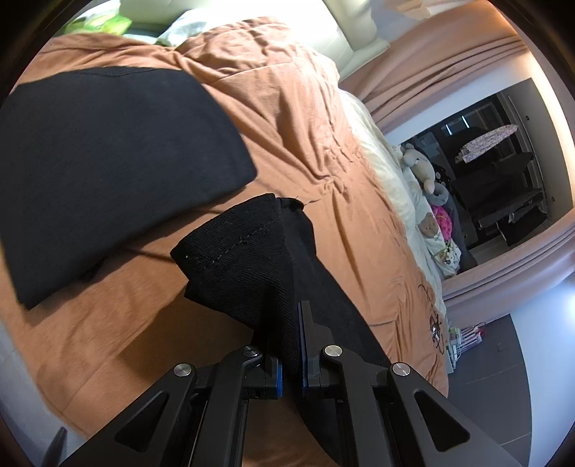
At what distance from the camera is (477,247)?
74.80 inches

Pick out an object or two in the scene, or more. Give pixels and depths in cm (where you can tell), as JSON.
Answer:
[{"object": "bed", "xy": [316, 119], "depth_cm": 45.5}, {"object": "black pants", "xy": [248, 259]}]

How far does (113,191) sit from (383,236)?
63.6 cm

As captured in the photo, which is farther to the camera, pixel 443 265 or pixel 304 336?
pixel 443 265

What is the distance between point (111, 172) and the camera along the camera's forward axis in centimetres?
12.0

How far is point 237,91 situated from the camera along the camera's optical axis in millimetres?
302

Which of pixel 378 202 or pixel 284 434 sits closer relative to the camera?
pixel 284 434

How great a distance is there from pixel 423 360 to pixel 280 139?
74.7cm

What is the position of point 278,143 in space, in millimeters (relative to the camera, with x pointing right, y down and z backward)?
(-19, -200, -387)

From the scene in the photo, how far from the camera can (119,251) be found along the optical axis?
5.38 inches

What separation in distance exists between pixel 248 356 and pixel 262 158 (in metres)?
0.334

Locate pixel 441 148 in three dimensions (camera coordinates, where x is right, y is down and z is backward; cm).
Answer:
(152.5, -99.6, -164.4)

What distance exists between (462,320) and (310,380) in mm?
2093

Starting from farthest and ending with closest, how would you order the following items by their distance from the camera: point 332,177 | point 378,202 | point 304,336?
1. point 378,202
2. point 332,177
3. point 304,336

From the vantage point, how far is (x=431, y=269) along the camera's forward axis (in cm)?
124.8

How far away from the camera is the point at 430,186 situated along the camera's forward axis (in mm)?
1289

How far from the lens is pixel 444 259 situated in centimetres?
144.8

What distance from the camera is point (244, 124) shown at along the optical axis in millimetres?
326
